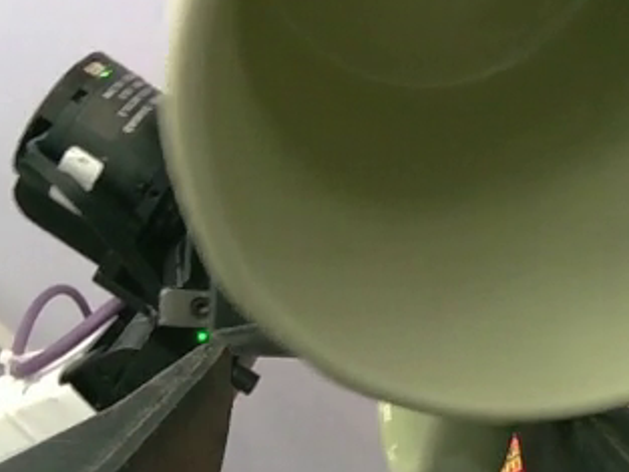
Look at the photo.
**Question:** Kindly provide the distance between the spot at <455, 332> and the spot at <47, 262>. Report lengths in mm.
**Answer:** 714mm.

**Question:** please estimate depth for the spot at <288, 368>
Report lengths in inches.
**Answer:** 31.1in.

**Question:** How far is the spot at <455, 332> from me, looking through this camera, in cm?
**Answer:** 10.7cm.

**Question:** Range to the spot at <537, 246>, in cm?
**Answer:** 12.0cm.

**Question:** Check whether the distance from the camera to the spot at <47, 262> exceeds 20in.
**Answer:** Yep.

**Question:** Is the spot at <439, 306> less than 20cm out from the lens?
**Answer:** Yep.

